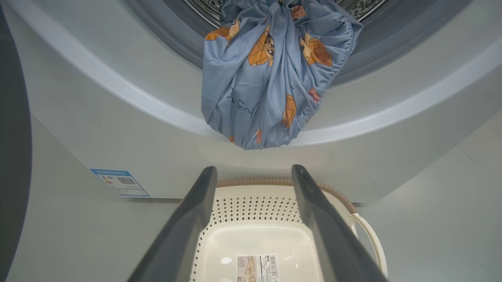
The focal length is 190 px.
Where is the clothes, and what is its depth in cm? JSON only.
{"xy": [270, 78], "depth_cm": 19.1}
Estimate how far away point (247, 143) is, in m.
0.232
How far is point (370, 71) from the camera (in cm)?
21.1
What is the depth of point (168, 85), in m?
0.227
